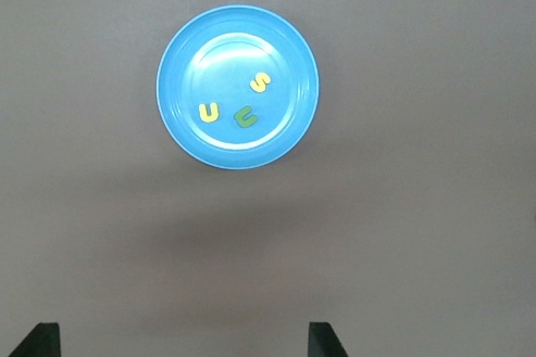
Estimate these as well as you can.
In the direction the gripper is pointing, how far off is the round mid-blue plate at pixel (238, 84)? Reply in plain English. It's 37.8 centimeters.
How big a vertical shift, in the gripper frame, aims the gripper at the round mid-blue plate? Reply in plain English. 14.1 centimeters up relative to the gripper axis.
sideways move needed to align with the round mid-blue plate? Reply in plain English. I'd say 4.3 centimeters right.
